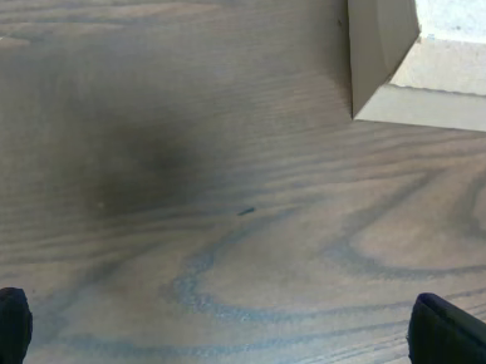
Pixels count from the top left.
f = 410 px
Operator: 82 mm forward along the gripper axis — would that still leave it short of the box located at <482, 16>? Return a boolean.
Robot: true
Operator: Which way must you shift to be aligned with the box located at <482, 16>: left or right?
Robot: right
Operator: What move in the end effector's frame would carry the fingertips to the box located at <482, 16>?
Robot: right: 146 mm; up: 50 mm; forward: 164 mm
